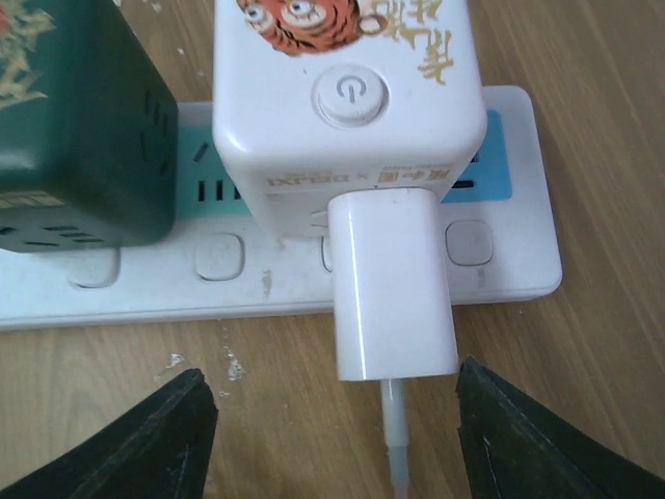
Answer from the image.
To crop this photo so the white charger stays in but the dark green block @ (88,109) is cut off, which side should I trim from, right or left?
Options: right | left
left
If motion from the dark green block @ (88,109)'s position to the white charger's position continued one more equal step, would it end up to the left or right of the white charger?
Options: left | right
right
